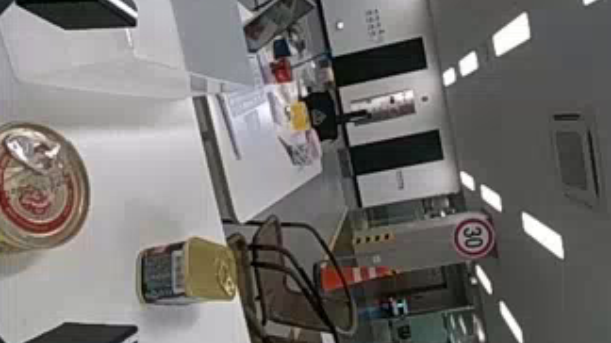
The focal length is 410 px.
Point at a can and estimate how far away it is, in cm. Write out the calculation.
Location: (40, 179)
Edge pixels: (41, 127), (41, 247)
Apparent size = 247 - 127 = 120 px
True size ~ 7.4 cm
Distance from the camera = focal length * true size / apparent size = 410 * 7.4 / 120 = 25.3 cm
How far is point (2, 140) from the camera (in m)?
0.224
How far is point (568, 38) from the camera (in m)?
3.295
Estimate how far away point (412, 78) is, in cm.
754.5
